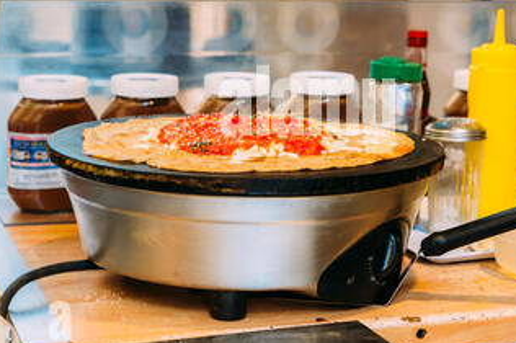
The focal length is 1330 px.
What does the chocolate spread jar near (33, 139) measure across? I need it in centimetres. roughly 9.9 cm
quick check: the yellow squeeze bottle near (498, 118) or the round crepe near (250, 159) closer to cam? The round crepe is closer.
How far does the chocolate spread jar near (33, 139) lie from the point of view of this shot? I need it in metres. 1.515 m.
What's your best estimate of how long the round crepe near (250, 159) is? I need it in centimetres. About 31.7 cm.
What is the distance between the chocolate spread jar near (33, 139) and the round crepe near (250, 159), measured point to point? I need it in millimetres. It's about 368 mm.
